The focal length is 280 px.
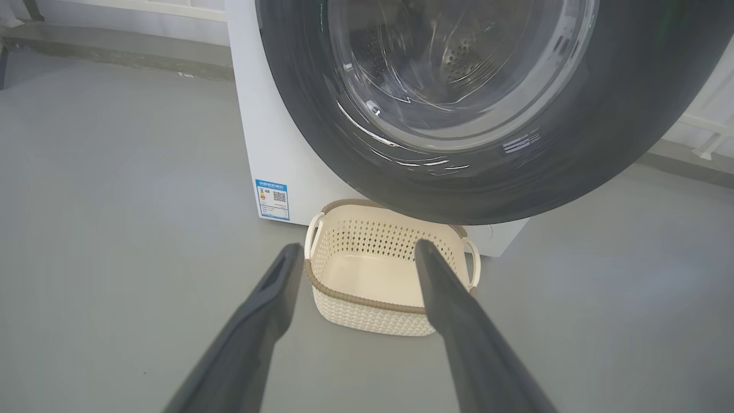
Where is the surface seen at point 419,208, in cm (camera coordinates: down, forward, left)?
(1.3, 38.9, -7.5)

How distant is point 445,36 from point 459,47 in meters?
0.02

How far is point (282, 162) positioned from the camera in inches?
19.94

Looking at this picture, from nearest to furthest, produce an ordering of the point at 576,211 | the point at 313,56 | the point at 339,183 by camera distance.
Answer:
1. the point at 313,56
2. the point at 339,183
3. the point at 576,211

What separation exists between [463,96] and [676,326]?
0.70 metres

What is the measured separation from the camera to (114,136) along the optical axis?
0.76 m

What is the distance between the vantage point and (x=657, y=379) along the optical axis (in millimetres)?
478

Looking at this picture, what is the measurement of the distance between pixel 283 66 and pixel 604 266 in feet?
2.77

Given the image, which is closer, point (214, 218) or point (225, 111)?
point (214, 218)

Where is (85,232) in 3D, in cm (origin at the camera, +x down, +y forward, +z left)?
(6.5, 53.6, 55.7)

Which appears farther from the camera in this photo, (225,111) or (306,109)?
(225,111)

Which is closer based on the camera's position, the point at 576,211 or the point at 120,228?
the point at 120,228

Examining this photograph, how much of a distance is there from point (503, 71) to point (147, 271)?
0.68 m

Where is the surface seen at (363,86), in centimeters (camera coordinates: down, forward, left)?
(-16.6, 41.3, 0.3)

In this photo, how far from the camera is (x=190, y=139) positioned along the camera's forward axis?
2.645ft

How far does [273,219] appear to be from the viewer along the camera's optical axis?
0.61 m

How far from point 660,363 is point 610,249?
0.30 metres

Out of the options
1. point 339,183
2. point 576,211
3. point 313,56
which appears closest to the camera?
point 313,56

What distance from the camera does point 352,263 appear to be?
1.911 ft

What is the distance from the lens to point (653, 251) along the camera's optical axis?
754 mm

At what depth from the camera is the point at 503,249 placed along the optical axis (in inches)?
23.94

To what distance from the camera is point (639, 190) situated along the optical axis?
3.313 feet

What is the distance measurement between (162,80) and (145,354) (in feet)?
3.46
